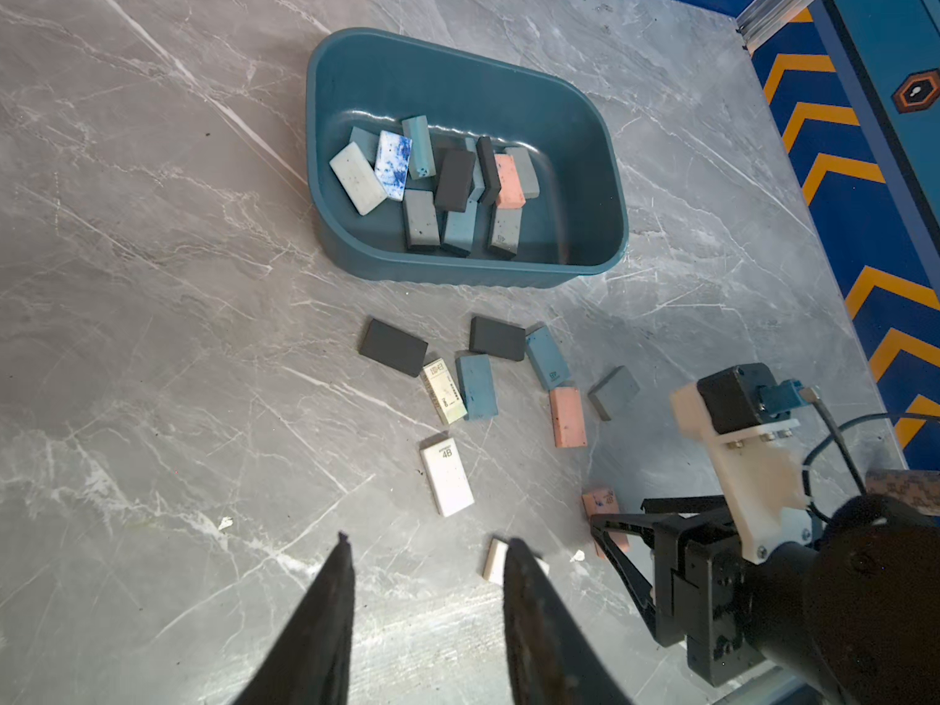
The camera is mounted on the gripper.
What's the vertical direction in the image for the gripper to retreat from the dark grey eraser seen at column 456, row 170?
down
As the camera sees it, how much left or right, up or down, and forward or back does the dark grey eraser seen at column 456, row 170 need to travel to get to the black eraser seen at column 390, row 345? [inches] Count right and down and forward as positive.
[-1.9, 5.1, -1.4]
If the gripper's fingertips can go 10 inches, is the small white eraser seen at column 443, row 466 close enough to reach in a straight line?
Yep
